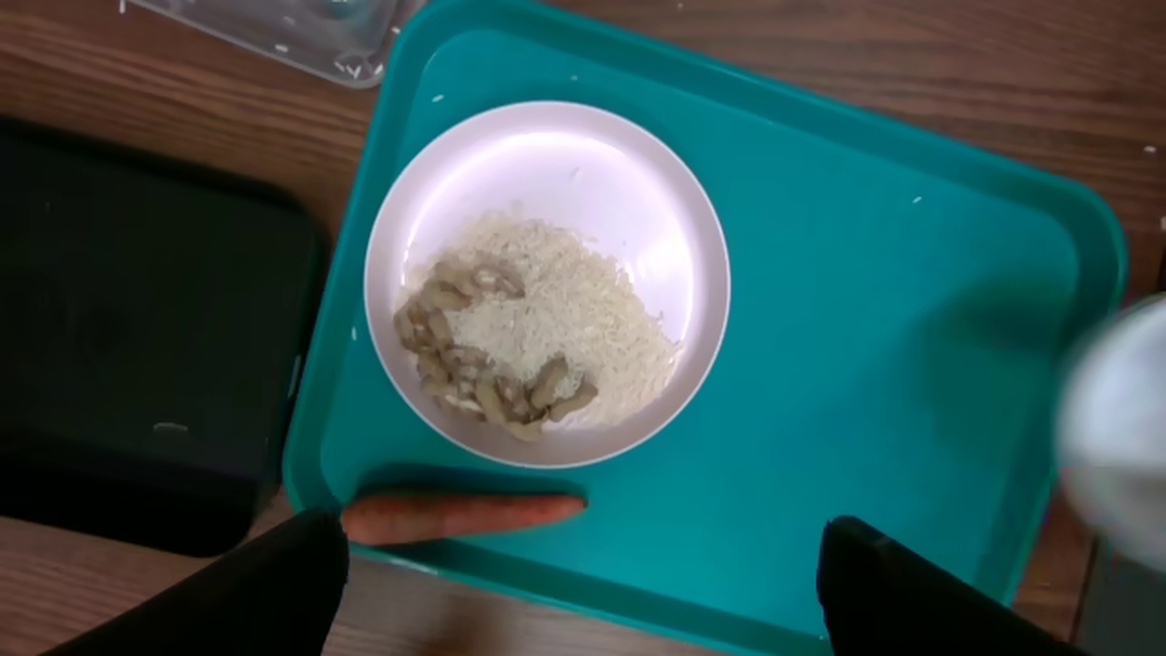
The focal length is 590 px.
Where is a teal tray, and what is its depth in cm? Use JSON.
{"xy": [930, 257], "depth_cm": 32.9}
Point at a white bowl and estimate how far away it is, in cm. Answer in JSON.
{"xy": [549, 157], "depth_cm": 30.9}
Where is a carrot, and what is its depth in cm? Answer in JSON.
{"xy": [390, 518], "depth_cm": 29.9}
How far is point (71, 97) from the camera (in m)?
0.304
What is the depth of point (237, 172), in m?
0.311
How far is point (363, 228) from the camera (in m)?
0.304
